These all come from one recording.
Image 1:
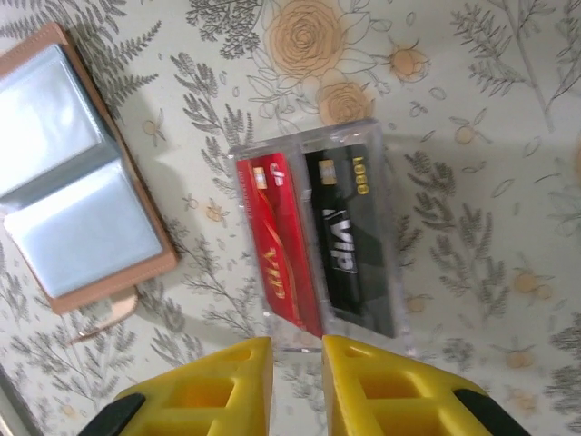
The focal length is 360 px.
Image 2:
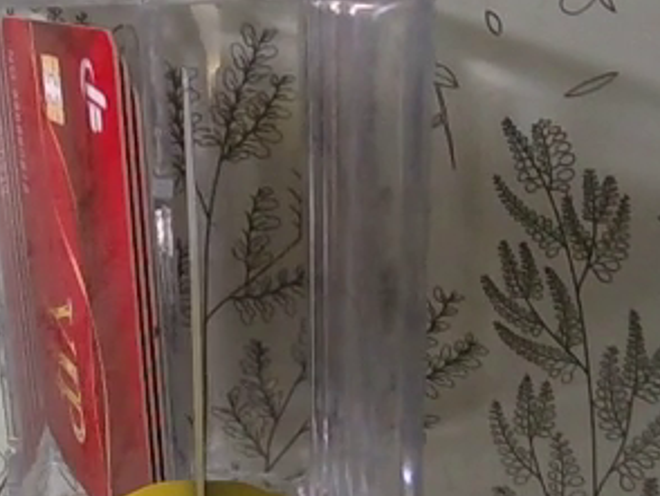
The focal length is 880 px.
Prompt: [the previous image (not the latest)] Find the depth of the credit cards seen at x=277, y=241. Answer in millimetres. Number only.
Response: 179

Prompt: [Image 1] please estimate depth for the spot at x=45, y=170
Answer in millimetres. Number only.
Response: 216

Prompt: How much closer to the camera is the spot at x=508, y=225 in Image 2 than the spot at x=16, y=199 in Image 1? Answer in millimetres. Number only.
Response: 61

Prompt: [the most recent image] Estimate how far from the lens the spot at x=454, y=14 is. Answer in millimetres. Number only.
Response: 152

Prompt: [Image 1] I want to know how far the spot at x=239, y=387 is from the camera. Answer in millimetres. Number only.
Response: 66

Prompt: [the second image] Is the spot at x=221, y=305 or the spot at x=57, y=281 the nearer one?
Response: spot at x=57, y=281

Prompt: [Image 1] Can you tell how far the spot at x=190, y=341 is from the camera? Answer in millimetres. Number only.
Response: 240

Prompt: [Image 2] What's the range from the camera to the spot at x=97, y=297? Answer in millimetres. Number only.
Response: 142

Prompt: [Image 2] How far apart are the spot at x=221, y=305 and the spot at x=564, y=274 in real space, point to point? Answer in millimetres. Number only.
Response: 64

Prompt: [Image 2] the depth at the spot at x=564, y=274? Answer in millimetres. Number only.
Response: 165

